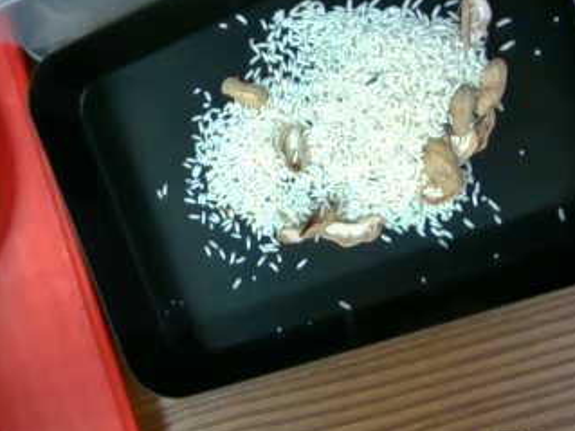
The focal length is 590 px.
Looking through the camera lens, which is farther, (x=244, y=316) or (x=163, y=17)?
(x=244, y=316)

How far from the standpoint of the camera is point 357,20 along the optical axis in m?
0.30

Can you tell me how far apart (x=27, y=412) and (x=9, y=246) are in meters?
0.10

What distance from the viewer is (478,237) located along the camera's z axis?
305mm

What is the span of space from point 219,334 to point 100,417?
0.307 feet

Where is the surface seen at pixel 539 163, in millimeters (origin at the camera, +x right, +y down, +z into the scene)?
(118, -24, 298)

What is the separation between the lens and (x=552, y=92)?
0.29 meters

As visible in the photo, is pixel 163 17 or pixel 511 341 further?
pixel 511 341

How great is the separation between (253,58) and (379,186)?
0.09m

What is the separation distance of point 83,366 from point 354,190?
0.618ft

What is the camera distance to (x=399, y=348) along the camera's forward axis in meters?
0.32

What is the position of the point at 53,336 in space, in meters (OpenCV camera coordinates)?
(-0.141, 0.073, 0.334)

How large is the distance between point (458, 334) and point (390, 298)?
0.04 m

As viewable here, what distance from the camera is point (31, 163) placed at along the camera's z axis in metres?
0.33

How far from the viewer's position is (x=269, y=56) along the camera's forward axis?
0.30 meters

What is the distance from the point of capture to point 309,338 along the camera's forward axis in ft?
1.02

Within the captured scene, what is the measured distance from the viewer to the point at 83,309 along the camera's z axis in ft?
1.08

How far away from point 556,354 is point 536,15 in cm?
16.4

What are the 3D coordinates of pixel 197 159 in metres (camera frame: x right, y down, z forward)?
(-0.049, -0.030, 0.314)

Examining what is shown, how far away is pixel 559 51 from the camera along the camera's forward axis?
0.29m
